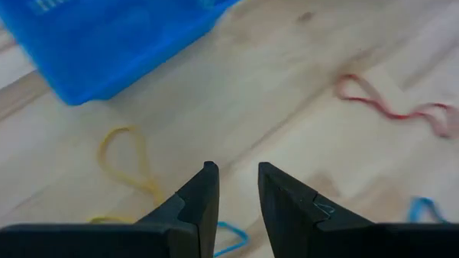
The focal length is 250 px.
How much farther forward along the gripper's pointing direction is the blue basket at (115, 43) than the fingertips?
Approx. 135mm.
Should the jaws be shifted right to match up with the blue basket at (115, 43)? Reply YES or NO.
NO.
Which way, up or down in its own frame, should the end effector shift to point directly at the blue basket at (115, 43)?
Up.
